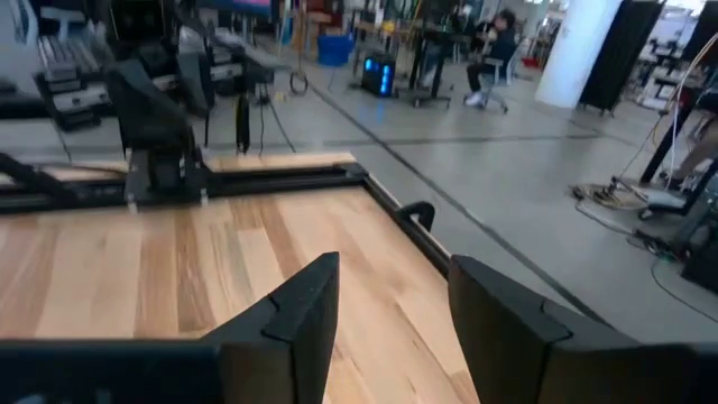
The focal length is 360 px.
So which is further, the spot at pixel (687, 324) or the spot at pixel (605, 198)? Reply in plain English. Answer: Looks like the spot at pixel (605, 198).
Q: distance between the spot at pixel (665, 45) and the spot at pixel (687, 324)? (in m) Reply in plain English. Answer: Close to 5.37 m.
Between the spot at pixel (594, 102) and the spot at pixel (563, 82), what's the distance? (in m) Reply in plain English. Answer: Approximately 0.66 m.
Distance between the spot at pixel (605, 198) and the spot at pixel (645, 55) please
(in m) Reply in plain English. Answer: They're about 4.09 m apart.
